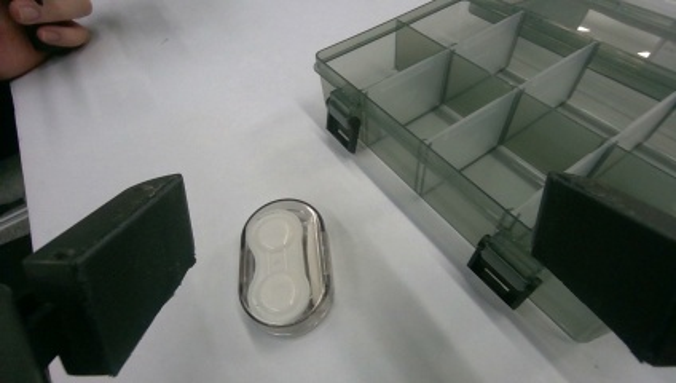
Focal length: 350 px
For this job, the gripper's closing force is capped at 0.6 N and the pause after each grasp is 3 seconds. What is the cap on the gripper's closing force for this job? The closing force is capped at 0.6 N.
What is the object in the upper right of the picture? It is a see-through plastic organizer box divided into compartments.
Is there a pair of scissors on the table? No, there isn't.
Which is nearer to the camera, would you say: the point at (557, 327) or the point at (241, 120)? point at (557, 327)
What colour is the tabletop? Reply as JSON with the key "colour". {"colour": "white"}
